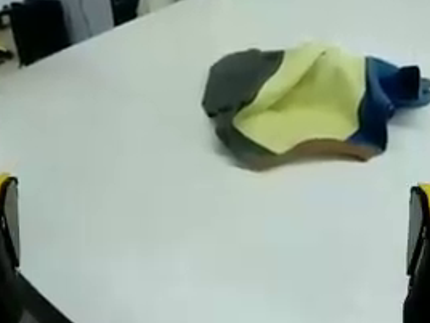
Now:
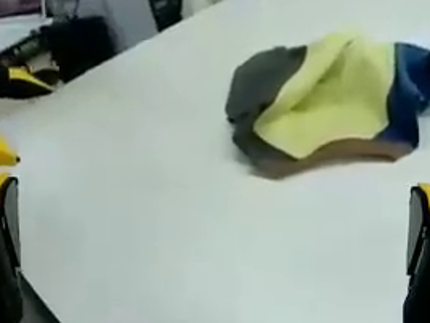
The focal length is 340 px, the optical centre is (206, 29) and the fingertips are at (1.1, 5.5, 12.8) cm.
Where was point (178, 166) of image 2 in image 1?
[159, 154]
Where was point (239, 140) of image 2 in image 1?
[221, 133]
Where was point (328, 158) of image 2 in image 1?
[304, 155]
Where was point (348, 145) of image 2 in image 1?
[323, 144]
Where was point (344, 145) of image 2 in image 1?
[319, 144]
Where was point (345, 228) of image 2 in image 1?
[326, 219]
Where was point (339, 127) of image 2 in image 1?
[313, 128]
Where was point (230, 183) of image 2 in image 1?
[210, 174]
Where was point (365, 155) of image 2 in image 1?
[339, 155]
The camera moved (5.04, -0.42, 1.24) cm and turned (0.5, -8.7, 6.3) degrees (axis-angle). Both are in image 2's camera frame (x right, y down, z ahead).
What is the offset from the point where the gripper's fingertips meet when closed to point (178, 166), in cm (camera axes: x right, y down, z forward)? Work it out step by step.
Match in image 1: (159, 154)
Lens distortion: small
With the camera's turn undone = (159, 154) rotated by (-0.5, 8.7, -6.3) degrees = (225, 158)
Shift in x = 225 - 178 = 47 px
Pixels from centre = 225 - 206 = 19 px
Depth = (focal length · move right - pixels from centre · move ahead) / shift = (340 · 5.04 - 19 · 1.24) / 47 = (1713.6 - 23.56) / 47 = 1690.04 / 47 = 36.0 cm
Right of the camera ≈ -3.1 cm
Down from the camera ≈ 15.3 cm
Offset = (right, down, depth) - fingertips = (-3.1, 15.3, 36.0) - (1.1, 5.5, 12.8) = (-4.2, 9.8, 23.2) cm
Between the fingers? no
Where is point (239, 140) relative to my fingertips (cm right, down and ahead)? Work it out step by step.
Match in image 1: (221, 133)
Lens distortion: small
With the camera's turn undone = (221, 133) rotated by (-0.5, 8.7, -6.3) degrees = (285, 133)
Shift in x = 285 - 239 = 46 px
Pixels from centre = 285 - 206 = 79 px
Depth = (focal length · move right - pixels from centre · move ahead) / shift = (340 · 5.04 - 79 · 1.24) / 46 = (1713.6 - 97.96) / 46 = 1615.64 / 46 = 35.1 cm
Right of the camera ≈ 3.6 cm
Down from the camera ≈ 11.8 cm
Offset = (right, down, depth) - fingertips = (3.6, 11.8, 35.1) - (1.1, 5.5, 12.8) = (2.5, 6.3, 22.3) cm
Between the fingers? no
